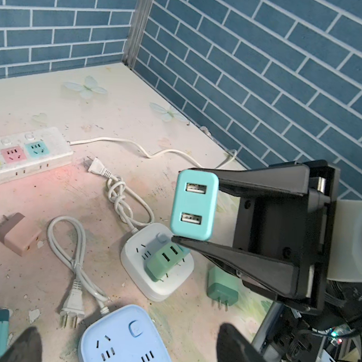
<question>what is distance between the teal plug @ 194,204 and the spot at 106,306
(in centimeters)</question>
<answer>25.3 centimetres.</answer>
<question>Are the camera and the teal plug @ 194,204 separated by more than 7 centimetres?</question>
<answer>Yes.</answer>
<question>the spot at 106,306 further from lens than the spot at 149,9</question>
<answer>No.</answer>
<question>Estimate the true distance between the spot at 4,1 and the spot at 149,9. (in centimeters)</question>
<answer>42.2 centimetres.</answer>
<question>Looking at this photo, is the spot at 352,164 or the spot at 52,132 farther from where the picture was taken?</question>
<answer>The spot at 352,164.</answer>
